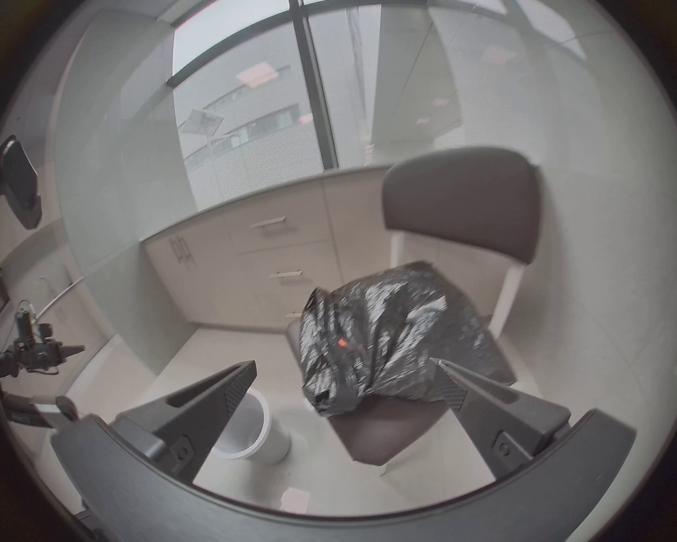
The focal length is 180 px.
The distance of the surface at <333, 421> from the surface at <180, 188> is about 1.72 metres.
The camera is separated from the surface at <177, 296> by 1.00 metres.
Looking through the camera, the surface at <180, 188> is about 1.08 metres away.
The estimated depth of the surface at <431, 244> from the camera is 0.60 metres.
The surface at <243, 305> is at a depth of 0.91 metres.
